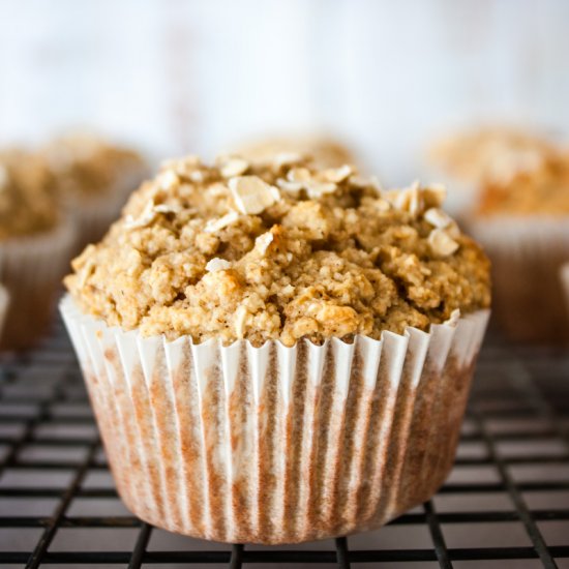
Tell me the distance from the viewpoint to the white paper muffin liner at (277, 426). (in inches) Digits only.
7.4
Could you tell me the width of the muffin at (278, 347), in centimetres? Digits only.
6.7
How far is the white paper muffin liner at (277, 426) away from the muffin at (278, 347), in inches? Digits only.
0.6
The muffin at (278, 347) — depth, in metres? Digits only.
0.179
